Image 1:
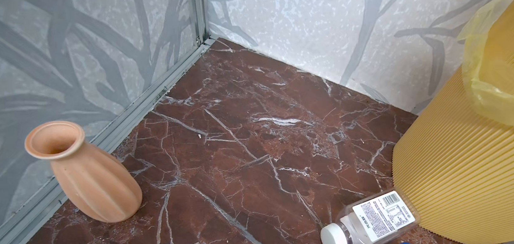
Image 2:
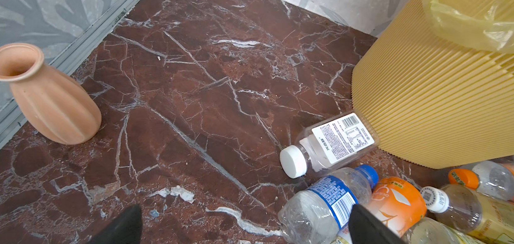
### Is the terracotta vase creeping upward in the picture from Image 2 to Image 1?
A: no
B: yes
A

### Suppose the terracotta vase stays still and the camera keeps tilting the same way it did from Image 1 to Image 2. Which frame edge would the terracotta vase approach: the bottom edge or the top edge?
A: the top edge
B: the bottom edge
A

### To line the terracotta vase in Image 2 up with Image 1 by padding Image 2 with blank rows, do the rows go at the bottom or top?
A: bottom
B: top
B

